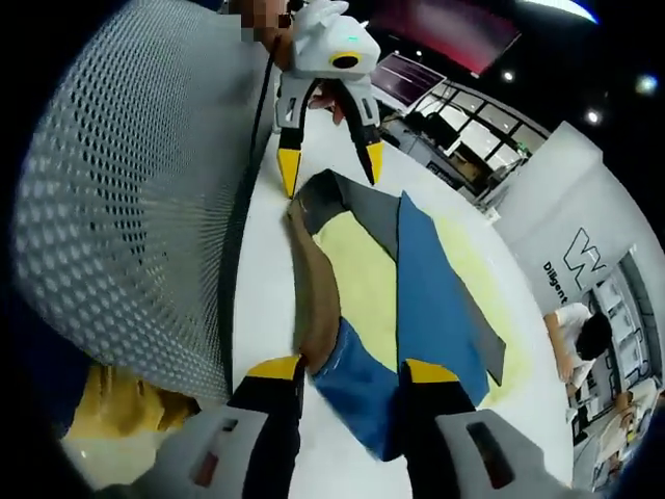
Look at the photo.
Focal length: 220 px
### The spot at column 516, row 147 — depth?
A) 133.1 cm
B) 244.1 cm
B) 244.1 cm

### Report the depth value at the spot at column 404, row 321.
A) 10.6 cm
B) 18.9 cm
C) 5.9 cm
B) 18.9 cm

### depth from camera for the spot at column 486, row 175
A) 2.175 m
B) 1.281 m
A) 2.175 m

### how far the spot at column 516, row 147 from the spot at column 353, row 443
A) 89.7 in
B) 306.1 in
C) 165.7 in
C) 165.7 in

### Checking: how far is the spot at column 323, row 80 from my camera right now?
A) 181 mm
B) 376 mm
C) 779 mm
A) 181 mm

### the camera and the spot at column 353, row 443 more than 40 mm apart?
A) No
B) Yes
B) Yes

